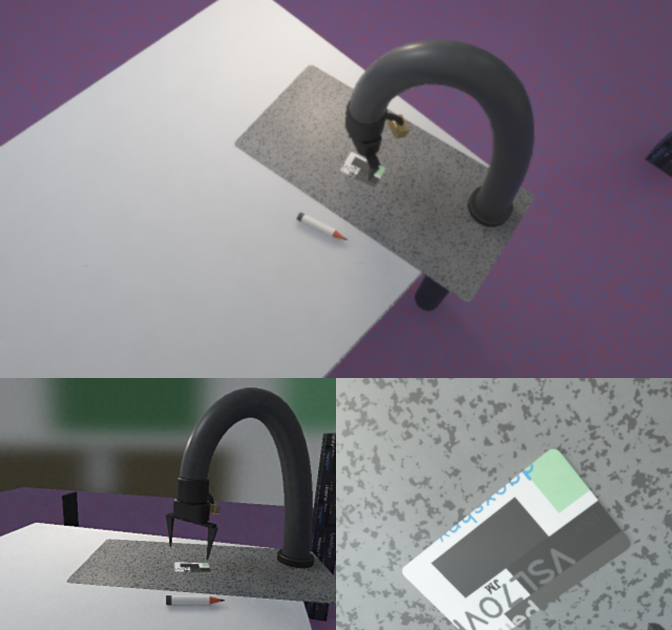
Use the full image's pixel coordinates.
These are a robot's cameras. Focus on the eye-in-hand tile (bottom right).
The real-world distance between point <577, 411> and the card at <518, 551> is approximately 2.4 inches.
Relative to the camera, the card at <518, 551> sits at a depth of 5.4 inches.
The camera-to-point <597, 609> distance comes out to 5.7 inches.
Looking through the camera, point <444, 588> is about 5.7 inches away.
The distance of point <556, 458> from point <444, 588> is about 2.9 inches.
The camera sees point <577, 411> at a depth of 4.7 inches.
